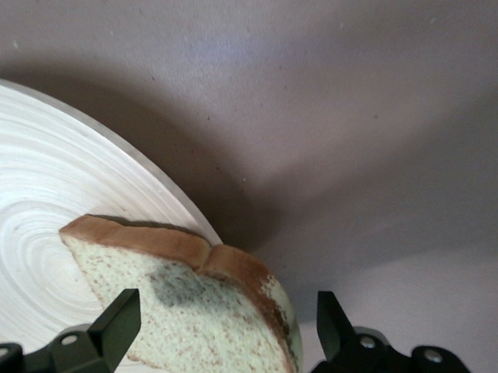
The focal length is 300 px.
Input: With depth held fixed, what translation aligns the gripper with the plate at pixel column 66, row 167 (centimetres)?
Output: Lining the jaws up with the plate requires a translation of 9.4 cm left and 7.0 cm up.
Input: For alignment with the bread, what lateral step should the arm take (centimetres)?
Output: The side offset from the fingertips to the bread works out to 0.4 cm left.
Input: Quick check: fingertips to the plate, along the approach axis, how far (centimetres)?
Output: The plate lies ahead of the gripper tips, along the gripper axis, by 1.5 cm.
